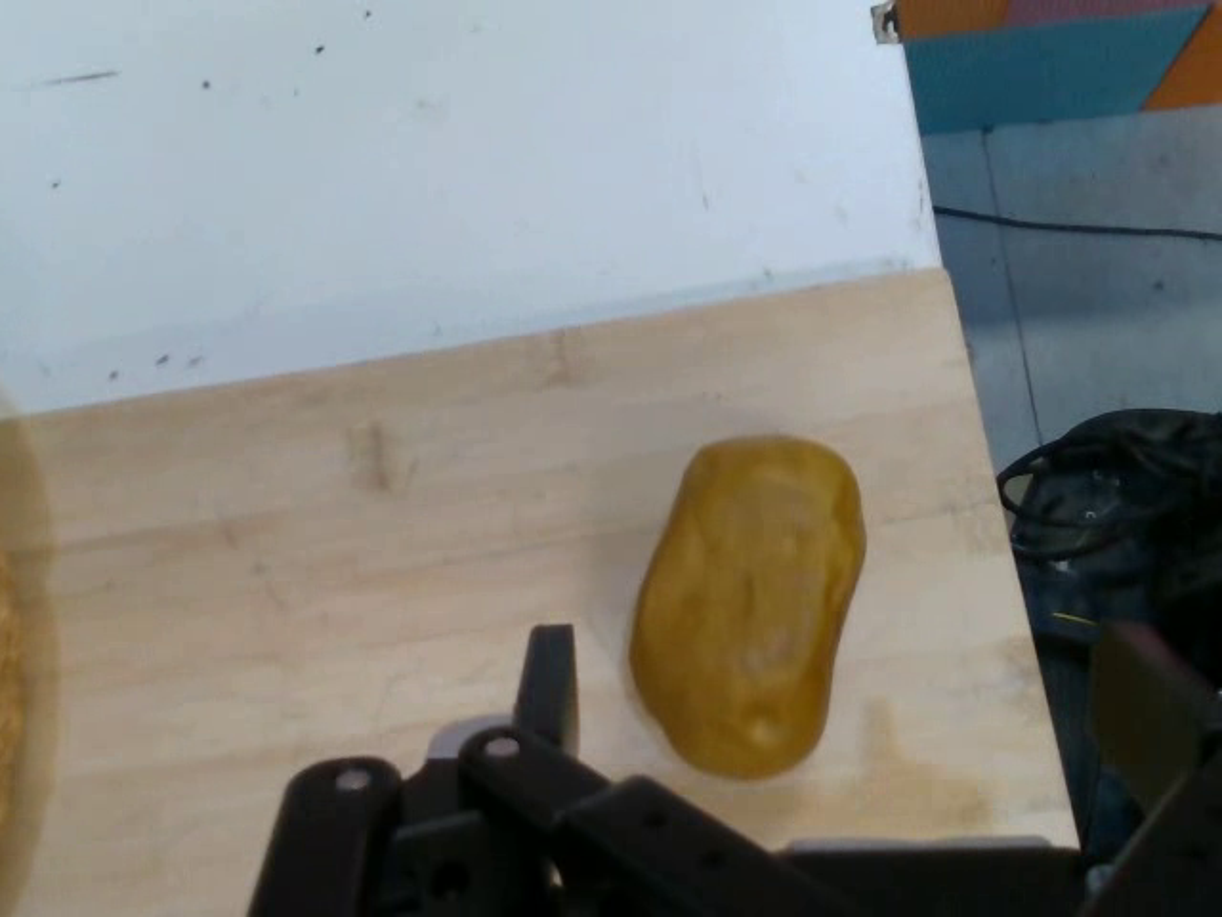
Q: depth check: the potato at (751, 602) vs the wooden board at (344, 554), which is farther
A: the wooden board
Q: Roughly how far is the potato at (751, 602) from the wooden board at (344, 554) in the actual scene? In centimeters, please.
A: roughly 13.6 cm
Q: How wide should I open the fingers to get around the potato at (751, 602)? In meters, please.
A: roughly 0.054 m
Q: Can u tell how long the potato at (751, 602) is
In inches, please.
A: roughly 3.6 in
